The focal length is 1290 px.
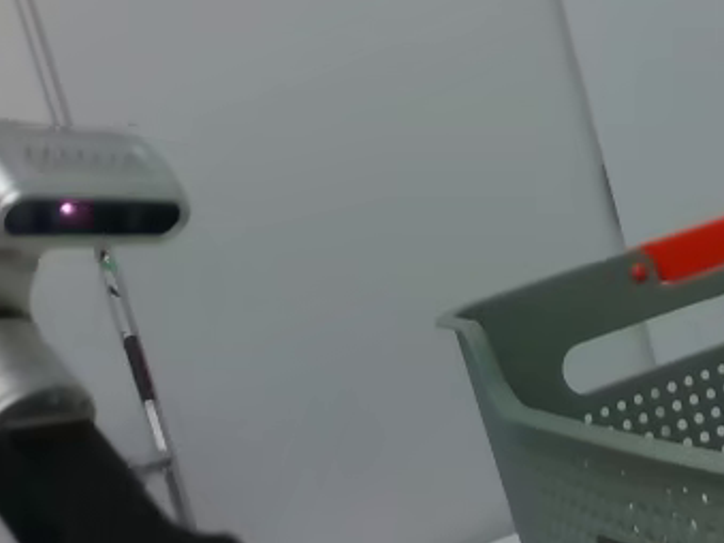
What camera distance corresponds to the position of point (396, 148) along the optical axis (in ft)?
3.04

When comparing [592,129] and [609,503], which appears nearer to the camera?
[609,503]

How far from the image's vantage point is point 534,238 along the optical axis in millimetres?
956

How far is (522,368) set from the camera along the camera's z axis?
25.56 inches

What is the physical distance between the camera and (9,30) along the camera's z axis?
2.807 ft

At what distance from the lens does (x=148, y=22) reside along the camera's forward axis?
0.88 meters

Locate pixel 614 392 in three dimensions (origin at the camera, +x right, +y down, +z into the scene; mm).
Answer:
(131, 63, 668)

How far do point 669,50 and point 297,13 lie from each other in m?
0.26

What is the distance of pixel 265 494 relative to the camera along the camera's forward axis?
2.973 feet

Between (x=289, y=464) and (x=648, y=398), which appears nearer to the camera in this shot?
(x=648, y=398)

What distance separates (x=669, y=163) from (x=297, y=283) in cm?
27.0

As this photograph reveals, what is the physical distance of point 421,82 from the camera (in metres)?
0.93

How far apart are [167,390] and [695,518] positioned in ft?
1.70

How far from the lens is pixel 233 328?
2.943ft

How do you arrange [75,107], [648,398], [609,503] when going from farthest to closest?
1. [75,107]
2. [648,398]
3. [609,503]

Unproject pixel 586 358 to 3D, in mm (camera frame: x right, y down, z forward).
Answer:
(170, 66, 978)

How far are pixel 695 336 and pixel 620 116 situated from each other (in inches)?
6.89

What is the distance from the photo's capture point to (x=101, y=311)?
2.865 ft

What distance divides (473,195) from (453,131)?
0.05 m

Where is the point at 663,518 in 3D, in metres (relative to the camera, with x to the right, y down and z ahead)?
(0.105, 0.086, 0.449)

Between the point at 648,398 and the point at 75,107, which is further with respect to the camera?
the point at 75,107

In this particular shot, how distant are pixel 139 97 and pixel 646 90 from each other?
34.5cm

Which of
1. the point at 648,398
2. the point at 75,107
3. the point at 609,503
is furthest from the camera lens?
the point at 75,107
